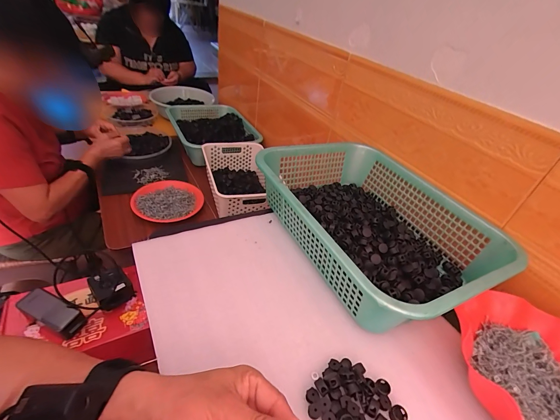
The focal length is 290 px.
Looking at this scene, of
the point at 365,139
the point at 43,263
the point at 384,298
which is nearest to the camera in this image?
the point at 384,298

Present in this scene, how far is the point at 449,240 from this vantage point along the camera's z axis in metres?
0.517

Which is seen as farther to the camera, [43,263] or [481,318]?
[43,263]

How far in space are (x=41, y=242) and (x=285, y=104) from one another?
38.17 inches

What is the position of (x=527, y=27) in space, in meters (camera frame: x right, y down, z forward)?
(0.523, -0.385, 0.610)

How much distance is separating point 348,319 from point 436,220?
27.8 centimetres

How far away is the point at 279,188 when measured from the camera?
0.465 m

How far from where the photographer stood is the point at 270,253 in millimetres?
481

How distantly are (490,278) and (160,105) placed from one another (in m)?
1.487

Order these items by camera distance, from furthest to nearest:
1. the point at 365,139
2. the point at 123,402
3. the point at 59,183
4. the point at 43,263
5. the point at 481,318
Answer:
the point at 43,263
the point at 59,183
the point at 365,139
the point at 481,318
the point at 123,402

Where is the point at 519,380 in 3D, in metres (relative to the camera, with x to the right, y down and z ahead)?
(0.272, 0.193, 0.329)

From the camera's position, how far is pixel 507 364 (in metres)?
0.344

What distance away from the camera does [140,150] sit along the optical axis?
105.7 centimetres

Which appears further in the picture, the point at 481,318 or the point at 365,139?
the point at 365,139

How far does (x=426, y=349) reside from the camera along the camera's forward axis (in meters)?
0.364

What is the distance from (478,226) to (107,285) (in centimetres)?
77.2

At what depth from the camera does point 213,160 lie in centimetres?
103.5

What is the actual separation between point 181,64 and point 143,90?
1.474 feet

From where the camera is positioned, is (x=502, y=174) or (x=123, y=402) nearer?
(x=123, y=402)

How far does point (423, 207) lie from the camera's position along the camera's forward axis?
1.828 feet

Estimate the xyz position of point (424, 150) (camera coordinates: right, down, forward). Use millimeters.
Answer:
(285, -118, 569)

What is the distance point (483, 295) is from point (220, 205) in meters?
0.613

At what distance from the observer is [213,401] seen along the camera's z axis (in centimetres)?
23.2
